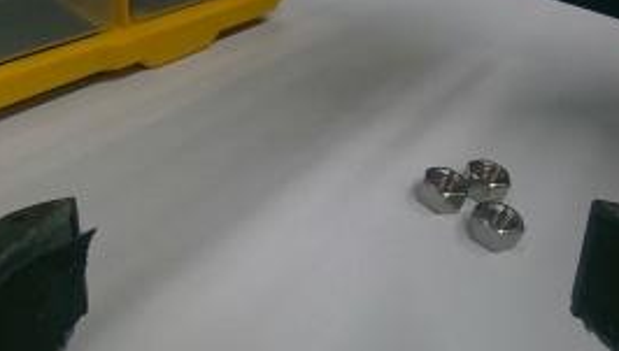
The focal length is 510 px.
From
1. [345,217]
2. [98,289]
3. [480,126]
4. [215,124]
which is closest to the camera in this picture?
[98,289]

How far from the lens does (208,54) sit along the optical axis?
324 mm

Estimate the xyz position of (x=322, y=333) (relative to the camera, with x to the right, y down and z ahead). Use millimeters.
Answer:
(4, 58, 184)

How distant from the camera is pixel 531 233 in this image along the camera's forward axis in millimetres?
247

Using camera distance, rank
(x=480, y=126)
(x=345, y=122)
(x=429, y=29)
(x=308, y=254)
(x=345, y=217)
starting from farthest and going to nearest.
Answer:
1. (x=429, y=29)
2. (x=480, y=126)
3. (x=345, y=122)
4. (x=345, y=217)
5. (x=308, y=254)

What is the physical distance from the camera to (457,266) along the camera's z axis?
222 mm

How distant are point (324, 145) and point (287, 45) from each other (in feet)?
0.37

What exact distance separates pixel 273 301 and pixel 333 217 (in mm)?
56

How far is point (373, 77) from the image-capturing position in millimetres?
339

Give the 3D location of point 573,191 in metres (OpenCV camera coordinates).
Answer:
(0.143, 0.009, 0.280)

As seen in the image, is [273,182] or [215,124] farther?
[215,124]

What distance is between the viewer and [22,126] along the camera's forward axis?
9.37 inches

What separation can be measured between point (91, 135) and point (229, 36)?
140 millimetres

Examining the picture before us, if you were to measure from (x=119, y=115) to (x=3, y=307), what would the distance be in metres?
0.21

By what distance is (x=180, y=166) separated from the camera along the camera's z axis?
9.39 inches

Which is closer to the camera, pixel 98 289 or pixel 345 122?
pixel 98 289

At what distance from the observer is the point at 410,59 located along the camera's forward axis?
371mm

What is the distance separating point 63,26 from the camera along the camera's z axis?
0.823ft

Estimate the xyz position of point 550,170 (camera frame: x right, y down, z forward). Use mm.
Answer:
(136, -3, 292)

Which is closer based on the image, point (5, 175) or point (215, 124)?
point (5, 175)

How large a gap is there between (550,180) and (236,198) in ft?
0.58

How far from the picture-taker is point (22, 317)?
2.79 inches

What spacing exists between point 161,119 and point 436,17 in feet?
0.92
